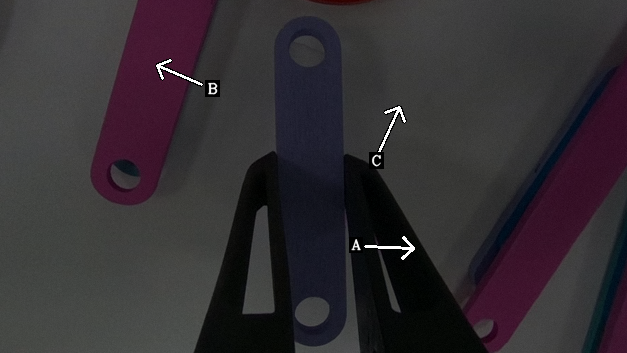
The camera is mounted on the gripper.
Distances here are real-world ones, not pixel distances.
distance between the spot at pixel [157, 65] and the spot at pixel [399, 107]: 7.6 centimetres
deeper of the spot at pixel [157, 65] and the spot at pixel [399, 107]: the spot at pixel [399, 107]
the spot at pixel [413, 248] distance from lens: 9.4 centimetres
